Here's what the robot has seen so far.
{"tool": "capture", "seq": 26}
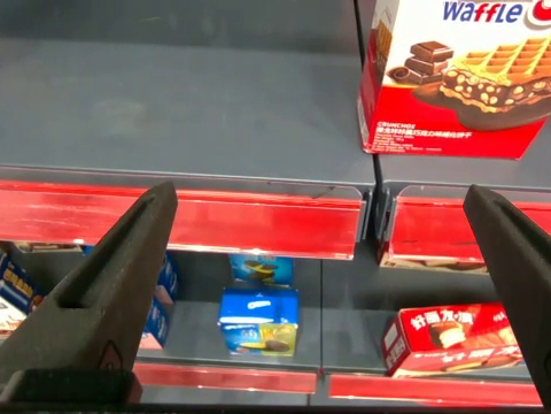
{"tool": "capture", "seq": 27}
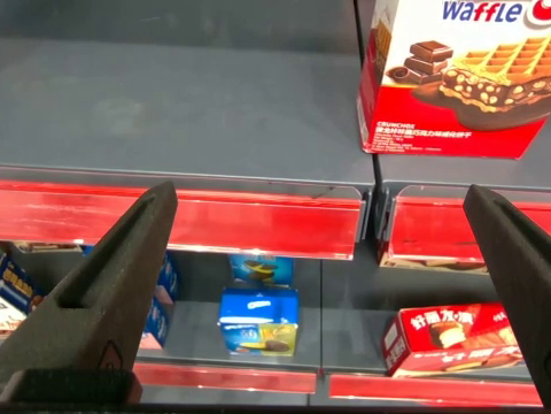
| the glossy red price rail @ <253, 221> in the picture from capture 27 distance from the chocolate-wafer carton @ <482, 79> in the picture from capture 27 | 14.5 cm |
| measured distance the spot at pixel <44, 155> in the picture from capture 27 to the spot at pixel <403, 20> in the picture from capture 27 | 22.0 cm |
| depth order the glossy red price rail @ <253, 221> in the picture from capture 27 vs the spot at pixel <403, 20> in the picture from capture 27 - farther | The glossy red price rail @ <253, 221> in the picture from capture 27 |
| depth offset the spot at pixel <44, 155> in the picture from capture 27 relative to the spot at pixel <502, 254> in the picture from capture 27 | 13.9 cm |
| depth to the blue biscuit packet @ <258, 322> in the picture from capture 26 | 46.2 cm |
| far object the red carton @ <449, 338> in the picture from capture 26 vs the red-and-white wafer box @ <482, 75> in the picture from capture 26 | The red carton |
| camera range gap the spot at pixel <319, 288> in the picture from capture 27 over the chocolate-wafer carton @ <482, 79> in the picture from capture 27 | 42.6 cm |
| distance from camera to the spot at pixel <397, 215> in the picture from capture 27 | 21.2 cm |
